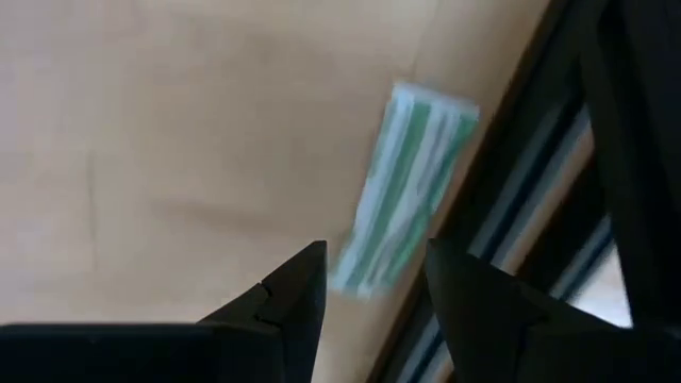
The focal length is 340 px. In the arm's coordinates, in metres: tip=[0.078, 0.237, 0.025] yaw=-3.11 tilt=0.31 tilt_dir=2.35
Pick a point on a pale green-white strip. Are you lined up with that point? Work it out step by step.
Pale green-white strip: pixel (410, 185)
Going straight down, the gripper lands at: (356, 205)
Offset right in the picture ≈ 0.020 m
Offset up in the picture ≈ 0.006 m
Picture right, in the arm's axes = (cos(yaw), sin(yaw)) = (cos(-3.11), sin(-3.11)) = (-1.000, -0.032)
Picture up, in the arm's axes = (-sin(yaw), cos(yaw)) = (0.032, -1.000)
Move = offset right * picture right + offset up * picture up = 0.020 * (-1.000, -0.032) + 0.006 * (0.032, -1.000) = (-0.020, -0.007) m
Target = tip + move = (0.078, 0.237) + (-0.020, -0.007) = (0.058, 0.230) m
Length of the move = sqrt((-0.020)^2 + (-0.007)^2) = 0.021 m
Lined up (within 0.02 m)? 0.021 >= 0.02, so no
